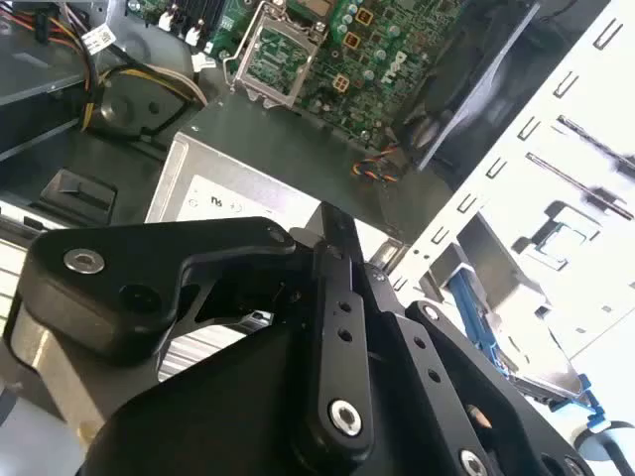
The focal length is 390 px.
**Which sits further from the lens, the surface at column 365, row 17 or the surface at column 342, row 334?**
the surface at column 365, row 17

**Quick one: depth of the surface at column 568, row 200? In mm, please. A rough figure will do.**
378 mm

**I'm trying to tell which is farther from the camera, the surface at column 93, row 109 or the surface at column 52, row 16.**
the surface at column 93, row 109

**For this image, determine the depth of the surface at column 372, row 198. In mm, please. A rough figure will do.**
261 mm

**What's the depth of the surface at column 466, row 279 in this frame? In mm, please. A rough figure will do.**
375 mm

**What distance separates the surface at column 372, row 198 from the surface at column 93, row 109? In mm, please. A rough figure will do.**
244 mm

